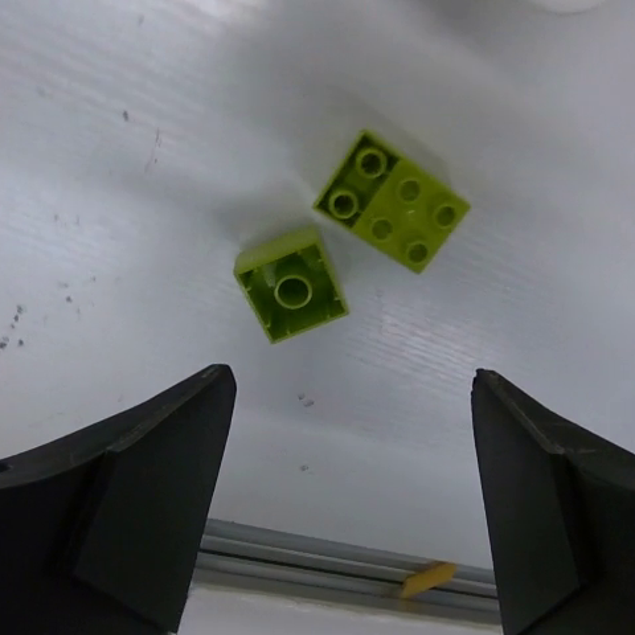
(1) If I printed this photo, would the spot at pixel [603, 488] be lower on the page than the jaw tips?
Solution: yep
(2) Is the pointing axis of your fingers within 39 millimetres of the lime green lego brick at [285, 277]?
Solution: yep
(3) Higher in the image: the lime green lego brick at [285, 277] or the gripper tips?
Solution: the lime green lego brick at [285, 277]
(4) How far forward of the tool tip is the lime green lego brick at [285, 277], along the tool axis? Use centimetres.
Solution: 4.6 centimetres
